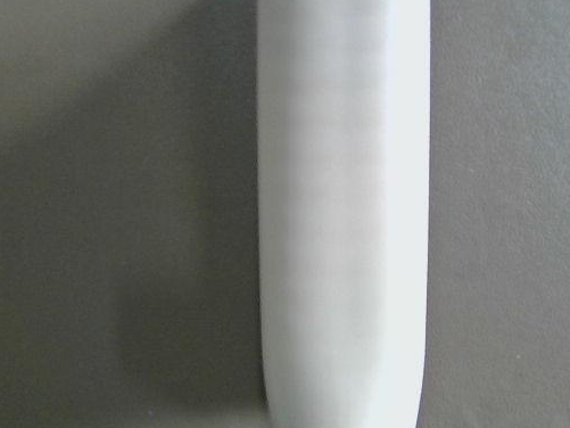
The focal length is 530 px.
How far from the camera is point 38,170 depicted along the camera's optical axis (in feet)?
0.610

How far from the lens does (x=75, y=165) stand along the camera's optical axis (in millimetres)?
185

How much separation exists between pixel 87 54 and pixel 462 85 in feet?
0.425

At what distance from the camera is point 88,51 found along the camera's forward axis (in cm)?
18.4

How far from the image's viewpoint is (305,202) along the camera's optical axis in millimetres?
114

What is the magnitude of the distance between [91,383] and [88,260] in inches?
1.73

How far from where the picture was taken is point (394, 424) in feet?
0.373

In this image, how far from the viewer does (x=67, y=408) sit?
0.188m

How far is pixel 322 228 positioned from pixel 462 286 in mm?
88

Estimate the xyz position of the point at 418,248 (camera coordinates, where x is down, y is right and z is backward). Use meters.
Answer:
(0.008, 0.031, -0.121)

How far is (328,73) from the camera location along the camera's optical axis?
0.114m

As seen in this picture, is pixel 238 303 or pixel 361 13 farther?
pixel 238 303

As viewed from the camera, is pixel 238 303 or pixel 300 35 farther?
pixel 238 303

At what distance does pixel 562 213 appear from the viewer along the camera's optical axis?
17.8 cm

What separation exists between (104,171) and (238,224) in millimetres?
51

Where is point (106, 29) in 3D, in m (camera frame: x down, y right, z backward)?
(-0.064, -0.062, -0.183)

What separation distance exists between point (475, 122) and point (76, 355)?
161 mm

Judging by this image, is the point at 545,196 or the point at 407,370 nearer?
the point at 407,370

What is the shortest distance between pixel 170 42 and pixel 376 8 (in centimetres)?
9.0

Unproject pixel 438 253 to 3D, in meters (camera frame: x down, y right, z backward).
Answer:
(0.013, 0.053, -0.180)

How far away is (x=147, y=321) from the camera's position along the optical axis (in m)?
0.185
